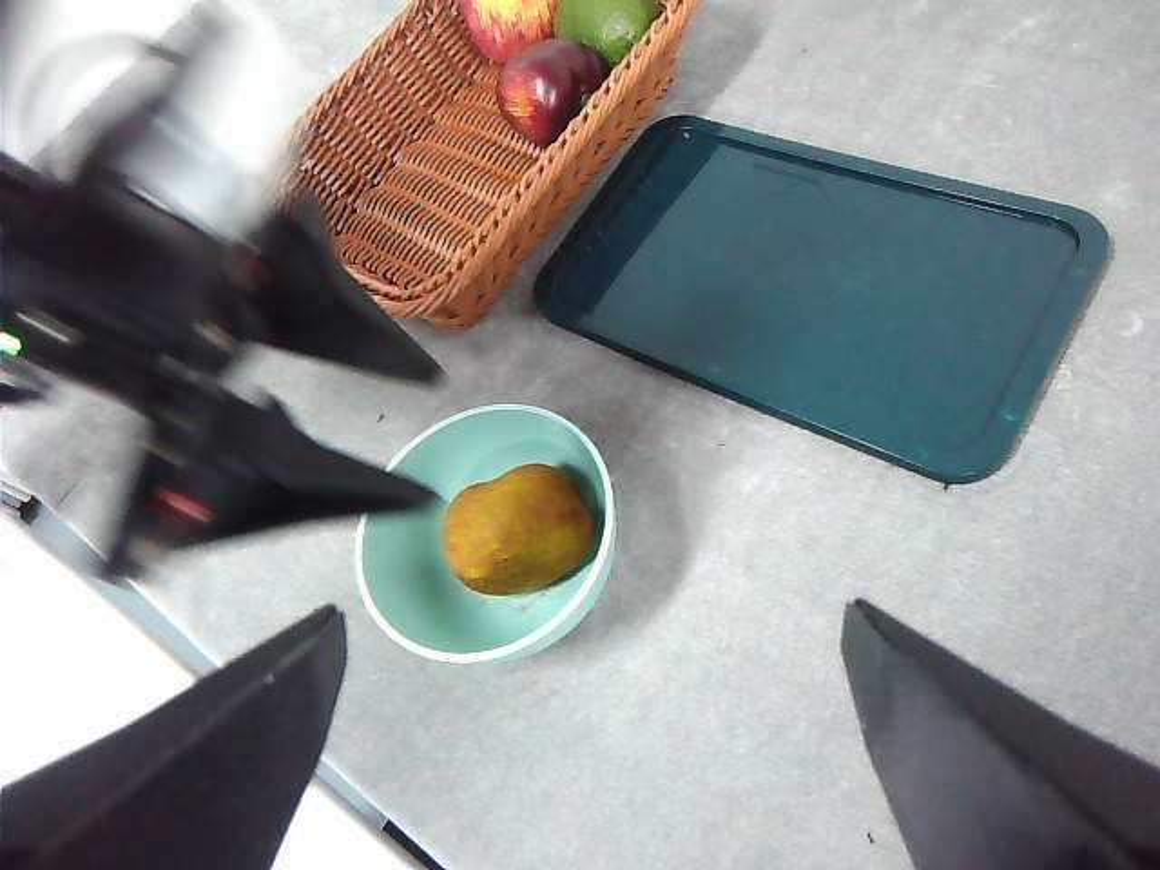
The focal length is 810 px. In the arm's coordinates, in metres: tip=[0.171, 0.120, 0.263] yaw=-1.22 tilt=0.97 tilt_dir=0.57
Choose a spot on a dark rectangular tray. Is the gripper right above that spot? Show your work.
Dark rectangular tray: pixel (834, 289)
Going straight down, the gripper lands at: (780, 833)
Gap right in the picture ≈ 0.060 m
Gap up in the picture ≈ 0.252 m
Picture right, in the arm's axes = (cos(yaw), sin(yaw)) = (cos(-1.22), sin(-1.22)) = (0.344, -0.939)
Picture up, in the arm's axes = (-sin(yaw), cos(yaw)) = (0.939, 0.344)
Move = gap right × picture right + gap up × picture up = 0.060 × (0.344, -0.939) + 0.252 × (0.939, 0.344) = (0.257, 0.030) m
Target = tip + move = (0.171, 0.120) + (0.257, 0.030) = (0.428, 0.150) m
Length of the move = √(0.257² + 0.030²) = 0.259 m
Lined up (within 0.02 m)? 0.259 ≥ 0.02, so no
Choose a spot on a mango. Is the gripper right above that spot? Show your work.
Mango: pixel (521, 528)
Going straight down, the gripper lands at: (780, 833)
Gap right in the picture ≈ -0.092 m
Gap up in the picture ≈ 0.117 m
Picture right, in the arm's axes = (cos(yaw), sin(yaw)) = (cos(-1.22), sin(-1.22)) = (0.344, -0.939)
Picture up, in the arm's axes = (-sin(yaw), cos(yaw)) = (0.939, 0.344)
Move = gap right × picture right + gap up × picture up = -0.092 × (0.344, -0.939) + 0.117 × (0.939, 0.344) = (0.078, 0.127) m
Target = tip + move = (0.171, 0.120) + (0.078, 0.127) = (0.249, 0.247) m
Length of the move = √(0.078² + 0.127²) = 0.149 m
Lined up (within 0.02 m)? 0.149 ≥ 0.02, so no
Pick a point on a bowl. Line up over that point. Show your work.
Bowl: pixel (408, 580)
Going straight down, the gripper lands at: (780, 833)
Gap right in the picture ≈ -0.148 m
Gap up in the picture ≈ 0.101 m
Picture right, in the arm's axes = (cos(yaw), sin(yaw)) = (cos(-1.22), sin(-1.22)) = (0.344, -0.939)
Picture up, in the arm's axes = (-sin(yaw), cos(yaw)) = (0.939, 0.344)
Move = gap right × picture right + gap up × picture up = -0.148 × (0.344, -0.939) + 0.101 × (0.939, 0.344) = (0.044, 0.174) m
Target = tip + move = (0.171, 0.120) + (0.044, 0.174) = (0.215, 0.294) m
Length of the move = √(0.044² + 0.174²) = 0.179 m
Lined up before the move (within 0.02 m)? 0.179 ≥ 0.02, so no
